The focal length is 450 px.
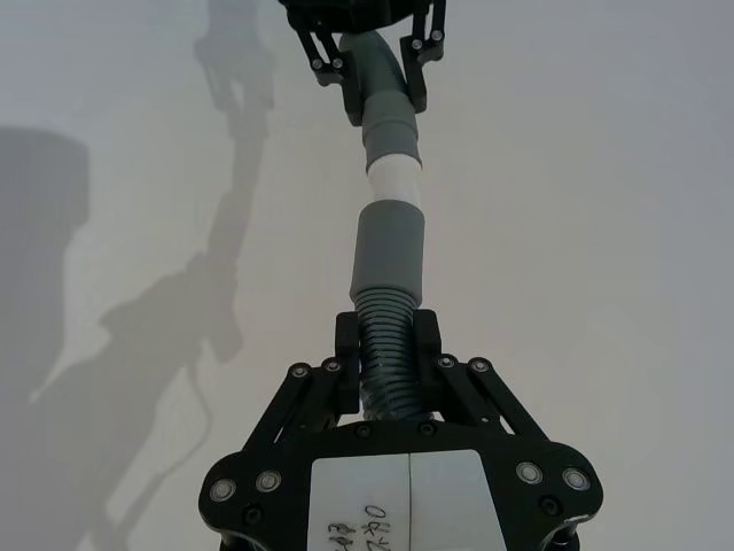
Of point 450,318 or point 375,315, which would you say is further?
point 450,318

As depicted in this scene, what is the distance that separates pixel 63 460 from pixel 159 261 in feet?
0.376

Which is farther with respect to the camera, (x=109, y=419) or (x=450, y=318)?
(x=450, y=318)

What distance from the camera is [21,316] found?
21.7 cm

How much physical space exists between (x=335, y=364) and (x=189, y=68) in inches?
10.28

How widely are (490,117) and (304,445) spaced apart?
1.482 feet

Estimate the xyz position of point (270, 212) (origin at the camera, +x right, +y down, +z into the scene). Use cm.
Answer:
(-7.5, -4.7, 34.3)

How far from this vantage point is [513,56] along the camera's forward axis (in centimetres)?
49.1

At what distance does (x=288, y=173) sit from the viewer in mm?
365

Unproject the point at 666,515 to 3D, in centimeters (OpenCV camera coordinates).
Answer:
(29.4, 23.8, 44.0)

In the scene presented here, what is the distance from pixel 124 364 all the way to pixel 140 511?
0.081 m

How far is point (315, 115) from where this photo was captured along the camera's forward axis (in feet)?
1.312

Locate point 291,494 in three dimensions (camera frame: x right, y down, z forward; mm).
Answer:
(-17, 48, 99)

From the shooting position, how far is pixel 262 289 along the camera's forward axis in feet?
1.067

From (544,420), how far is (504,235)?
19.1cm

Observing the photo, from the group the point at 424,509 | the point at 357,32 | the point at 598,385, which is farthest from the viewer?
the point at 598,385

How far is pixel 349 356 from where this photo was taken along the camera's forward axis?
15.4 cm

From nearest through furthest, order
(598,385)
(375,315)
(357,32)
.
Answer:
(375,315) < (357,32) < (598,385)

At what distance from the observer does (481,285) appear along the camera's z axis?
1.525 ft

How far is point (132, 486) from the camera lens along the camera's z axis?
0.244 m

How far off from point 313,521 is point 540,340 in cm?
41.4

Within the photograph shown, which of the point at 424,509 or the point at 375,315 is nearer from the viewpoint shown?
the point at 424,509

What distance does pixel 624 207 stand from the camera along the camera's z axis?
481mm
